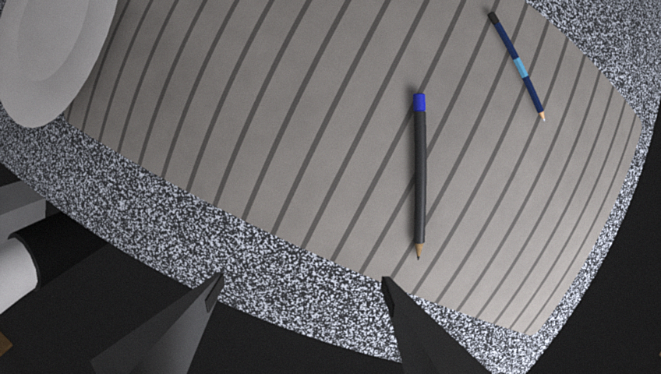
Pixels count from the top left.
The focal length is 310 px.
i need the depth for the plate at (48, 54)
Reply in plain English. 22.0 cm.
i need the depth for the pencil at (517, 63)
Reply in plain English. 22.3 cm.
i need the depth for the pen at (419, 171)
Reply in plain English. 24.2 cm.
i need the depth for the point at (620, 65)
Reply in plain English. 22.2 cm.
